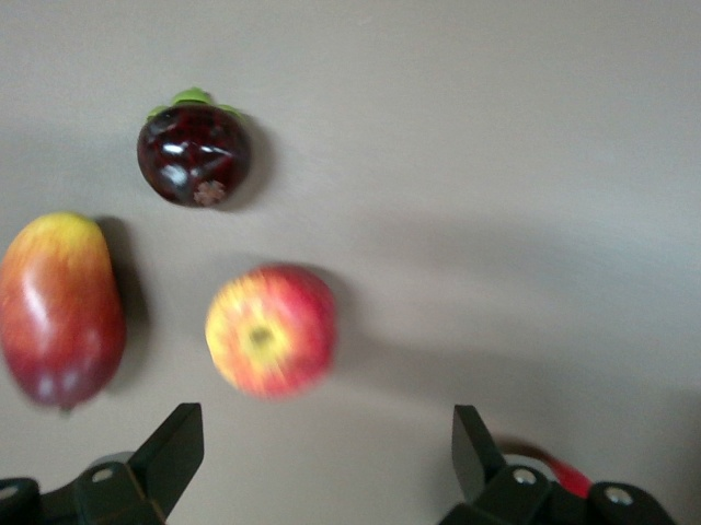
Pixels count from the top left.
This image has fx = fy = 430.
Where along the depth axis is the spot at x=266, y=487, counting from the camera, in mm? about 298 mm
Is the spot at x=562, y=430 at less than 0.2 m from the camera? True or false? false
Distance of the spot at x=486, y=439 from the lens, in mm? about 126 mm
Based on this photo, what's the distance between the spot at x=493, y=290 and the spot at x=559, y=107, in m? about 0.116 m
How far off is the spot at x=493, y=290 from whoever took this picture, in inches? about 10.5 in
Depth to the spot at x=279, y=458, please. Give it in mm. about 294 mm
